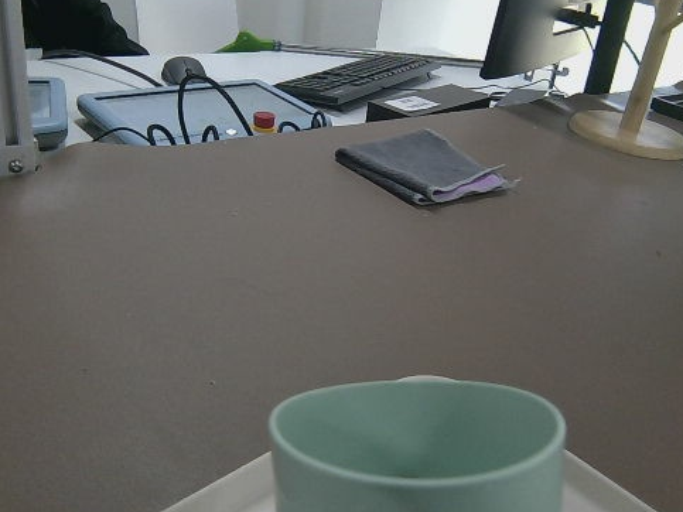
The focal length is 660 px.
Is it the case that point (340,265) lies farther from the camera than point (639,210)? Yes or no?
no
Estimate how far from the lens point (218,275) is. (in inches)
Judging by eye, point (218,275) is 16.6 inches from the camera.
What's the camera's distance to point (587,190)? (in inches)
From the lens, point (587,190) is about 25.2 inches away.
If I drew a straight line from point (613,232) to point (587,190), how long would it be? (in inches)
Between point (613,232) and point (587,190), the distance is 3.7 inches.
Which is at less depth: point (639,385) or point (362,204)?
In the depth comparison of point (639,385) and point (362,204), the closer one is point (639,385).
